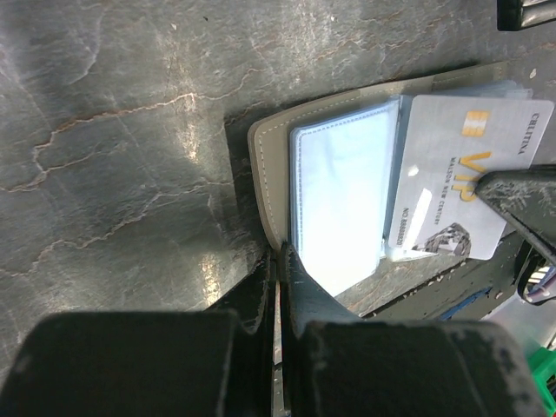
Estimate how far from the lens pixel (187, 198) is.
Approximately 12.3 cm.
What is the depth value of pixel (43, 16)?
Approximately 8.1 cm.
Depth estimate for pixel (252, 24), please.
Approximately 10.9 cm.
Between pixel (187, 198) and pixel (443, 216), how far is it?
Approximately 12.7 cm.
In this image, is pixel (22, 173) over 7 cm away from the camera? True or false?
True.
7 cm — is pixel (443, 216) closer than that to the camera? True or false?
False.
